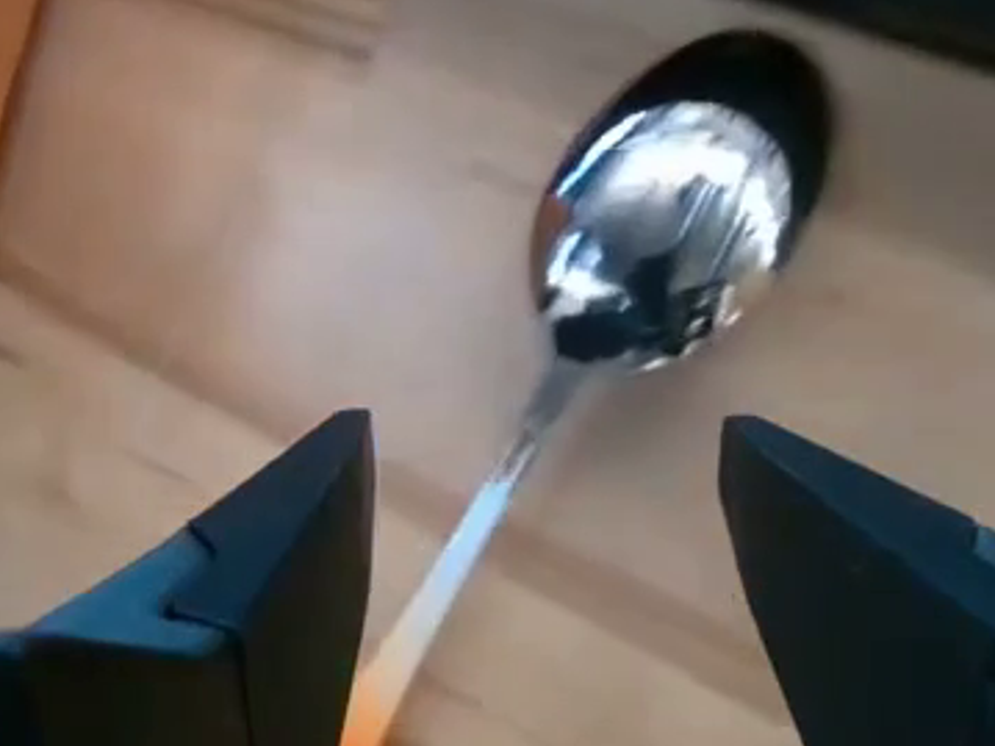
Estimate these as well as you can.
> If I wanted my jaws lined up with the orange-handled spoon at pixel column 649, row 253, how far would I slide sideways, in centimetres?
My estimate is 1.1 cm right.
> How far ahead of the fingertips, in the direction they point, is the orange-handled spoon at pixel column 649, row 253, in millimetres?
I'd say 19 mm.
